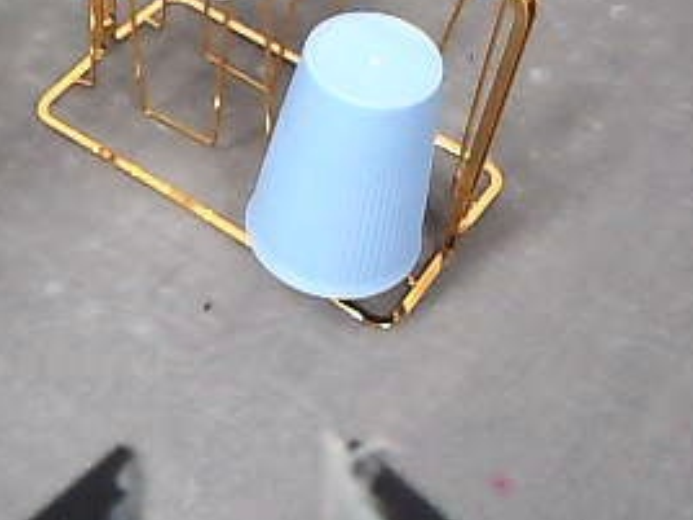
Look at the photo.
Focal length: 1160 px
depth of point (415, 397) = 54.1 cm.
nearer item, point (510, 200) vs point (115, 327) = Point (115, 327).
3D distance between point (415, 397) and point (146, 104) = 21.7 cm.
